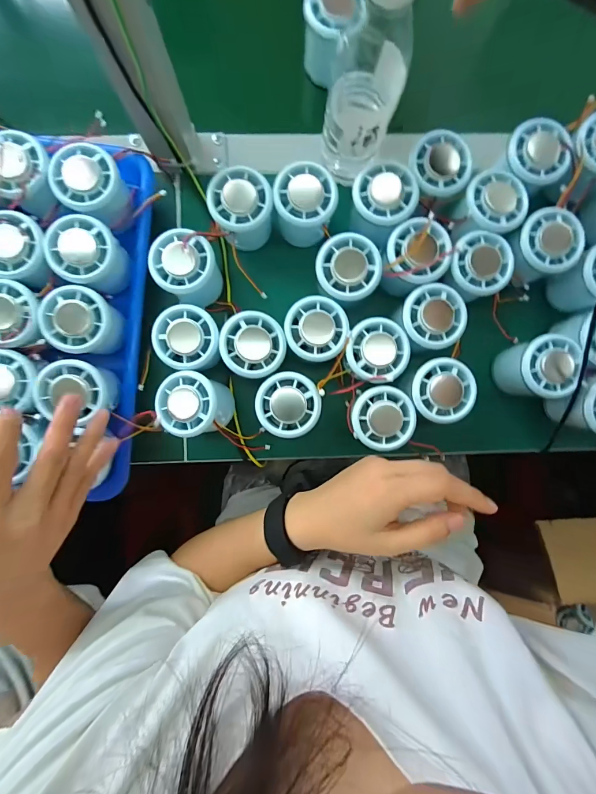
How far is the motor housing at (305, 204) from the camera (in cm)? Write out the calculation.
Edge pixels: (305, 161), (305, 248)
Real size ≈ 8.3 cm
Apparent size = 248 - 161 = 87 px
Focal length ≈ 350 px
Distance from the camera = focal length * real size / apparent size = 350 * 8.3 / 87 = 33.4 cm
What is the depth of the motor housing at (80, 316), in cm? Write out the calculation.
Edge pixels: (38, 323), (124, 323)
Real size ≈ 7.7 cm
Apparent size = 124 - 38 = 86 px
Distance from the camera = focal length * real size / apparent size = 350 * 7.7 / 86 = 31.3 cm
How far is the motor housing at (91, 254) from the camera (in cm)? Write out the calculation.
Edge pixels: (45, 256), (128, 256)
Real size ≈ 7.6 cm
Apparent size = 128 - 45 = 83 px
Distance from the camera = focal length * real size / apparent size = 350 * 7.6 / 83 = 32.0 cm
